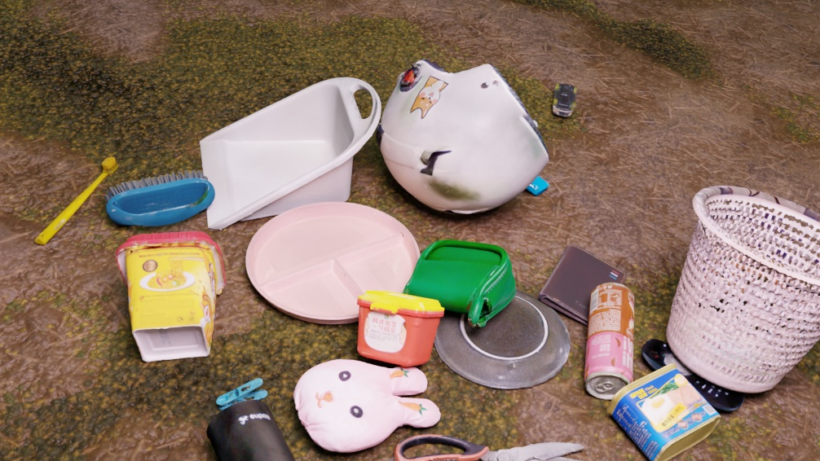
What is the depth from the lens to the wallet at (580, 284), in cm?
103.0
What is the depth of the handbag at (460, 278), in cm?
95.0
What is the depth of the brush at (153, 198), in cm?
102.7
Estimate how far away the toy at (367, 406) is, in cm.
83.8
